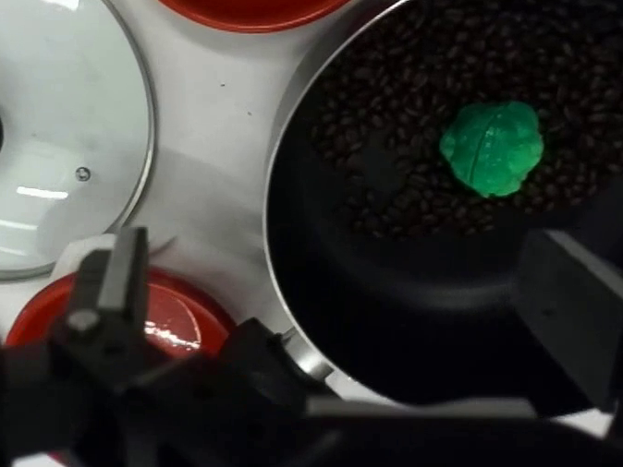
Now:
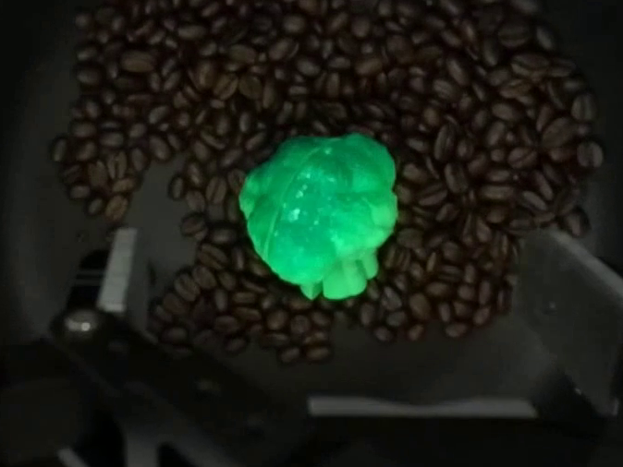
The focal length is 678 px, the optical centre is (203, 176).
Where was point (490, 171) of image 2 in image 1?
[592, 105]
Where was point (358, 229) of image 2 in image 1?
[524, 159]
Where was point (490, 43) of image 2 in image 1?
[588, 31]
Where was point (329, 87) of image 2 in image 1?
[486, 70]
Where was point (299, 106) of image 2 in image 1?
[466, 84]
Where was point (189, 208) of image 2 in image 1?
[398, 153]
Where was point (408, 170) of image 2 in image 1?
[540, 112]
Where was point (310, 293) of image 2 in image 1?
[485, 195]
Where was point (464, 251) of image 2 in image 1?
[578, 154]
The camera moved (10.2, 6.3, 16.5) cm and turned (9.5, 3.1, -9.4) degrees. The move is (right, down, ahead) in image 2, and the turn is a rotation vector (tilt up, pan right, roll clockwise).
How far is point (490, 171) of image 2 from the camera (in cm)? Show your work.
Match in image 1: (592, 105)
Lens distortion: small
With the camera's turn undone = (592, 105) rotated by (-9.5, -3.1, 9.4) degrees = (543, 278)
Parallax in y = 278 - 171 = 107 px
Pixels from centre = 278 - 176 = 102 px
Depth = (focal length * move down - pixels from centre * move ahead) / parallax = (678 * 6.3 - 102 * 16.5) / 107 = (4271.4 - 1683) / 107 = 2588.4 / 107 = 24.2 cm
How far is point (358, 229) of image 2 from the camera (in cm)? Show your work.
Match in image 1: (524, 159)
Lens distortion: small
With the camera's turn undone = (524, 159) rotated by (-9.5, -3.1, 9.4) degrees = (474, 320)
Parallax in x = 474 - 358 = 116 px
Pixels from centre = 474 - 203 = 271 px
Depth = (focal length * move right - pixels from centre * move ahead) / parallax = (678 * 10.2 - 271 * 16.5) / 116 = (6915.6 - 4471.5) / 116 = 2444.1 / 116 = 21.1 cm
